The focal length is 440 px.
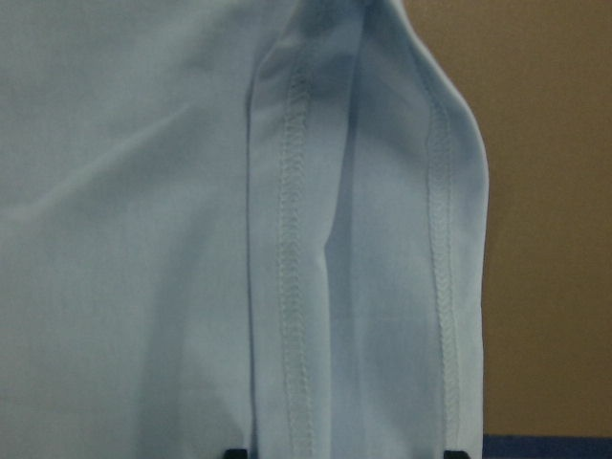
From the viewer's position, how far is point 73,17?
0.136 m

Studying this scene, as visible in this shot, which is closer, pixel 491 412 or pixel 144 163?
pixel 144 163

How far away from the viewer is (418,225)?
16.0cm

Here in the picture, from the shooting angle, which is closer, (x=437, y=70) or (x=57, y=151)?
(x=57, y=151)

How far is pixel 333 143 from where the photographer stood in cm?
15.2

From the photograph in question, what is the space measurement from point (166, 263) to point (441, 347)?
0.336 feet

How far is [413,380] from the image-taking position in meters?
0.162

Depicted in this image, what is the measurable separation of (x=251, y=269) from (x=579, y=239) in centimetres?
12.8

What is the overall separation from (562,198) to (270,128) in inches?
4.53

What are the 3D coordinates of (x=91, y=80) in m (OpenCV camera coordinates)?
(-0.067, -0.046, 0.138)

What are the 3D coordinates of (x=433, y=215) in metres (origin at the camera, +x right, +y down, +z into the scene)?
(0.046, -0.005, 0.160)

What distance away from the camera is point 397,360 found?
0.526 feet

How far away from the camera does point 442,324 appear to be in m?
0.163

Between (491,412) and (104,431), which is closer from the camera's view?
(104,431)

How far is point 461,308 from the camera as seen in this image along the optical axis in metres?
0.165

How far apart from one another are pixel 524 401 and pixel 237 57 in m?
0.166

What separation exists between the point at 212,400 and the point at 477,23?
0.163 m

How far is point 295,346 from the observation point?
6.00 inches

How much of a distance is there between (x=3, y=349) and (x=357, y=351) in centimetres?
11.5

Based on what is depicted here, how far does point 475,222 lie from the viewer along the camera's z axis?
16.3cm

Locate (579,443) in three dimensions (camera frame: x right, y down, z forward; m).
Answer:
(0.109, 0.087, 0.177)
